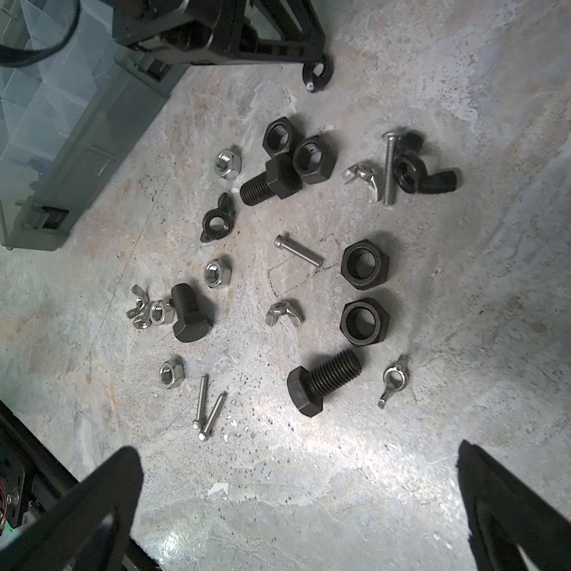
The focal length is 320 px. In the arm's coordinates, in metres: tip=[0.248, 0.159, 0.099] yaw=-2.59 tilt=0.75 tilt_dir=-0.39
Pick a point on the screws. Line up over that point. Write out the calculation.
Screws: at (325, 383)
Spot straight below the gripper: (375, 400)
Gap right in the picture ≈ -0.024 m
Gap up in the picture ≈ 0.009 m
Picture right, in the arm's axes = (cos(yaw), sin(yaw)) = (cos(-2.59), sin(-2.59)) = (-0.852, -0.524)
Picture up, in the arm's axes = (-sin(yaw), cos(yaw)) = (0.524, -0.852)
Move = gap right × picture right + gap up × picture up = -0.024 × (-0.852, -0.524) + 0.009 × (0.524, -0.852) = (0.025, 0.005) m
Target = tip + move = (0.248, 0.159) + (0.025, 0.005) = (0.273, 0.164) m
Length of the move = √(0.025² + 0.005²) = 0.025 m
Already lined up (within 0.02 m)? 0.025 ≥ 0.02, so no
